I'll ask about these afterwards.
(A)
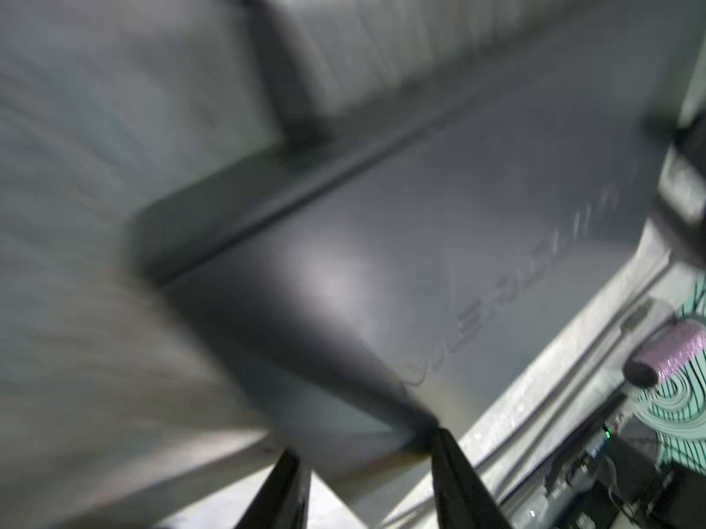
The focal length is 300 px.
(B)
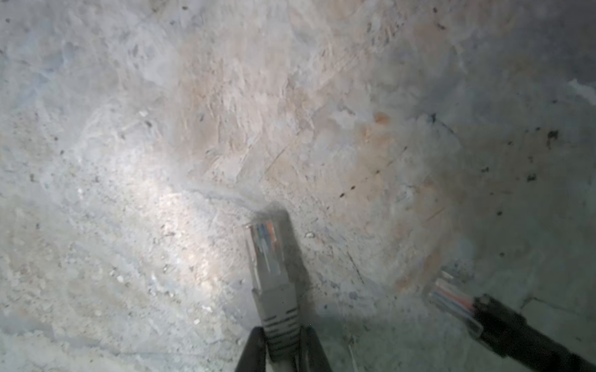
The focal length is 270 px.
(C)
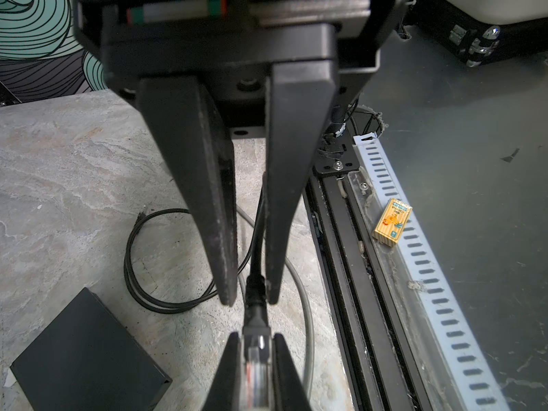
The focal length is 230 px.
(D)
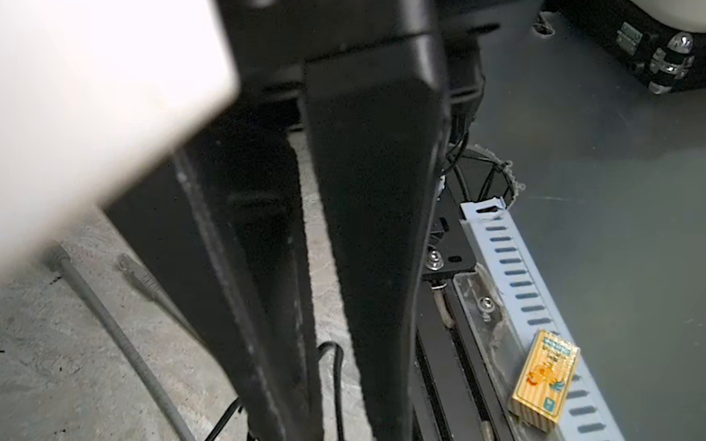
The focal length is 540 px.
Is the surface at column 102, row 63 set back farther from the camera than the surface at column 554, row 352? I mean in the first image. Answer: No
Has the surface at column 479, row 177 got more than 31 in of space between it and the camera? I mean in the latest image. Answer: No
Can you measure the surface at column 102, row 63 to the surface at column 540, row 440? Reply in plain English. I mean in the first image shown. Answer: The straight-line distance between the surface at column 102, row 63 and the surface at column 540, row 440 is 14.2 in.
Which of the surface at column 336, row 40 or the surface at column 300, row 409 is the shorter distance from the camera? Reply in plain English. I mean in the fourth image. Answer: The nearer to the camera, of the surface at column 336, row 40 and the surface at column 300, row 409, is the surface at column 336, row 40.
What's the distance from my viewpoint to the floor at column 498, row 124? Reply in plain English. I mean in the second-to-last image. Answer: The distance between the lens and the floor at column 498, row 124 is 17.0 in.
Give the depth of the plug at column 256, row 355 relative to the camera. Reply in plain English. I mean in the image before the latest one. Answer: Seen from the camera, the plug at column 256, row 355 lies at a depth of 3.1 in.
